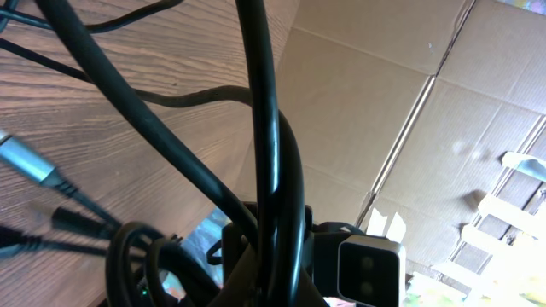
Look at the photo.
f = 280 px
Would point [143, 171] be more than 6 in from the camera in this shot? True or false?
True
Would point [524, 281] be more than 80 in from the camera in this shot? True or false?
False
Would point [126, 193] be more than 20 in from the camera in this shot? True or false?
False
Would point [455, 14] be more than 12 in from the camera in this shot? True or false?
True
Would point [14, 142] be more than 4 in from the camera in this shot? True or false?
True
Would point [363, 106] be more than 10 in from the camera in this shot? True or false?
True
